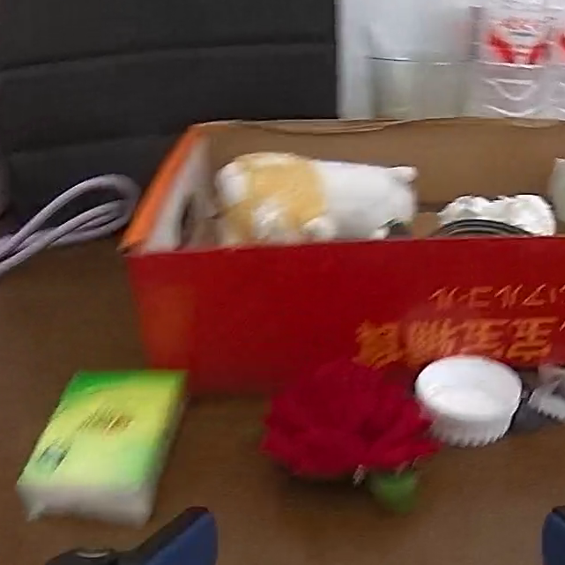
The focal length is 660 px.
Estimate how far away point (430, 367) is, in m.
0.267
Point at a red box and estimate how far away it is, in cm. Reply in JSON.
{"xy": [243, 319], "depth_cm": 25.0}
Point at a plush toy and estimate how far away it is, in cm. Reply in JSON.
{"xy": [273, 196], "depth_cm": 32.1}
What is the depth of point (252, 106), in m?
0.425
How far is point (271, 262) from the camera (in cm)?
23.8
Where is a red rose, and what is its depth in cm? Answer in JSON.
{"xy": [346, 419], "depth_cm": 22.1}
